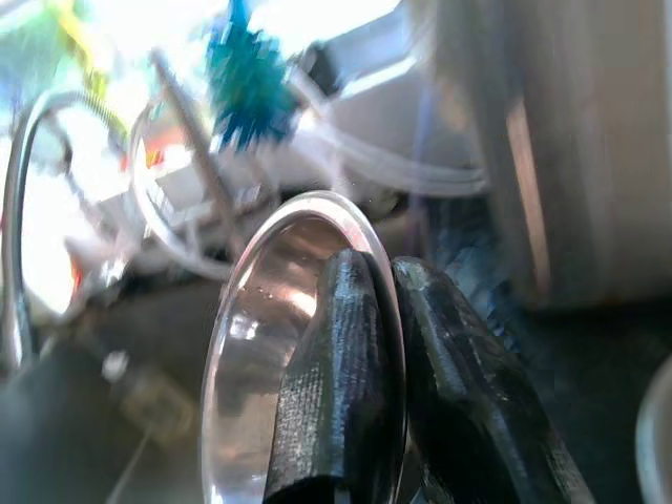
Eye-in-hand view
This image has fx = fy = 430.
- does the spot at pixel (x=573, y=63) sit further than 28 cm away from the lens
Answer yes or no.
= no
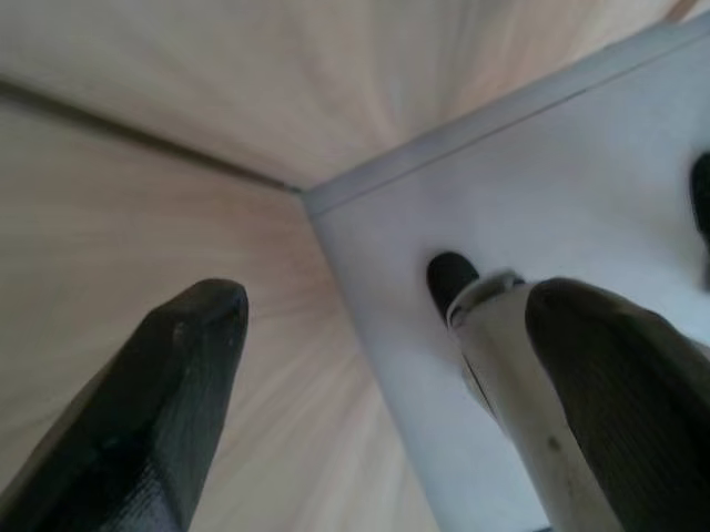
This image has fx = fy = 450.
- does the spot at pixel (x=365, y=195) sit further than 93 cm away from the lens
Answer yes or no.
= no
